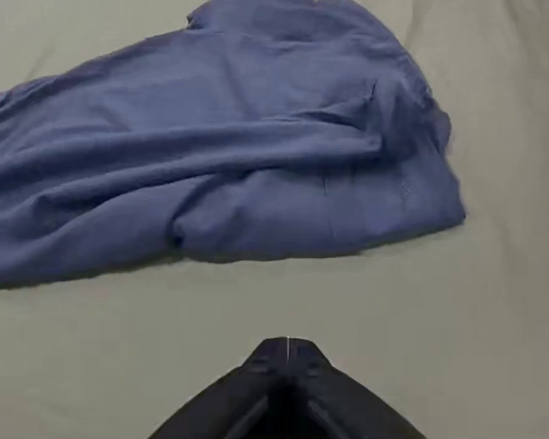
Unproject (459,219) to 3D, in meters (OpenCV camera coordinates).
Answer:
(0.120, 0.001, 0.211)

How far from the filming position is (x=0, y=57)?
1.682 feet

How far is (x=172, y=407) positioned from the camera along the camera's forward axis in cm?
18.3

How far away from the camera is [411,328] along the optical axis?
7.35 inches

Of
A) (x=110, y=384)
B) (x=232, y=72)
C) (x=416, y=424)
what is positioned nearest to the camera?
(x=416, y=424)

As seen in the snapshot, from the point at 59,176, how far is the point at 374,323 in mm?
269

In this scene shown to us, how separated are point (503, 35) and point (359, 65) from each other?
7.85 inches

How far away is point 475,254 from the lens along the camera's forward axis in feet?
0.655

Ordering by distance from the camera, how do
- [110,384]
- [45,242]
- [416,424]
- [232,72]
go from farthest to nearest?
1. [232,72]
2. [45,242]
3. [110,384]
4. [416,424]

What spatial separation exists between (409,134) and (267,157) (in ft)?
0.329

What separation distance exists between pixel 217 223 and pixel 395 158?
0.127m

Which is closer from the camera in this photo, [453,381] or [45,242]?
[453,381]

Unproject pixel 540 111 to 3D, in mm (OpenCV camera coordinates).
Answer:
(235, -93, 247)

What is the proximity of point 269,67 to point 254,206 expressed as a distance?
0.144 metres

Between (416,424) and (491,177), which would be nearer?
(416,424)

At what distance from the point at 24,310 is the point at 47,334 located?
3.4 centimetres

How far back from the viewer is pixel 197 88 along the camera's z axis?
296mm

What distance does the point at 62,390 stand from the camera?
0.194m

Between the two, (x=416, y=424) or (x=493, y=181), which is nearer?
(x=416, y=424)

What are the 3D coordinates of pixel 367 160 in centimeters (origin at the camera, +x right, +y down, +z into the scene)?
(6.3, -4.0, 23.2)

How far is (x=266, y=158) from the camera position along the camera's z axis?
0.234 metres

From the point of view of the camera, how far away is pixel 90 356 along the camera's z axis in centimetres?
20.5

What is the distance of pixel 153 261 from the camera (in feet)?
0.766
